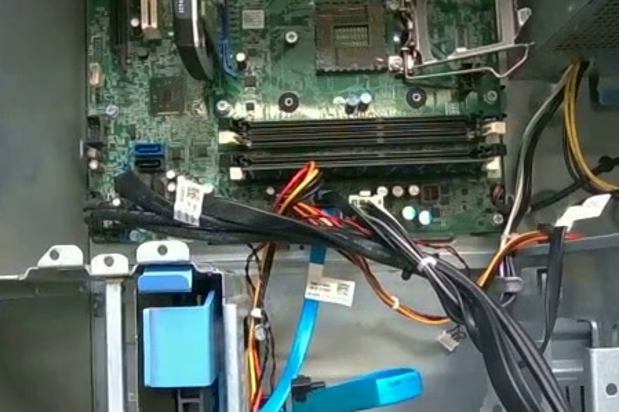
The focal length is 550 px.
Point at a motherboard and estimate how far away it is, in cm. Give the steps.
Position in the image: (258, 50)
Edges: (87, 76), (502, 82)
Span in the image = sqrt((502 - 87)**2 + (82 - 76)**2) = 415 px
Actual span ~ 24.5 cm
Depth = focal length * actual span / span in the image = 550 * 24.5 / 415 = 32.5 cm
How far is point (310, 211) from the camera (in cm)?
27.3
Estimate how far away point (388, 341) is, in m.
0.333
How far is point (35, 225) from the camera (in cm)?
24.4
